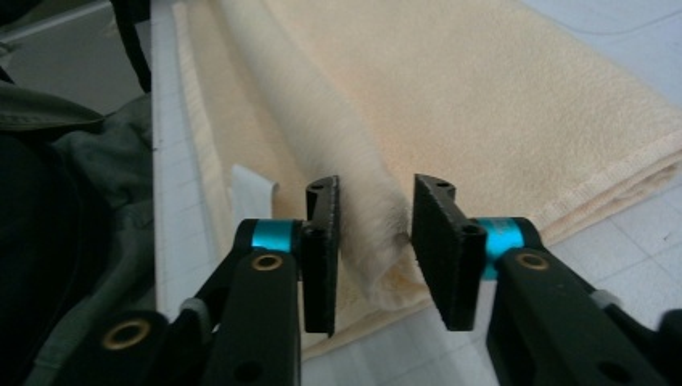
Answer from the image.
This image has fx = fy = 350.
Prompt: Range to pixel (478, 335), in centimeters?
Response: approx. 12.6 cm

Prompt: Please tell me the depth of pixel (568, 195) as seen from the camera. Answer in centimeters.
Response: approx. 14.4 cm

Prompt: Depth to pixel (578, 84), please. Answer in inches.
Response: approx. 6.8 in

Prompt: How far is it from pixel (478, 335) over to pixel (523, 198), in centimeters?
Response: approx. 6.4 cm

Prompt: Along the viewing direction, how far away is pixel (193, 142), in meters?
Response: approx. 0.226 m

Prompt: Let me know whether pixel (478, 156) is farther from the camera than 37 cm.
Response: nope

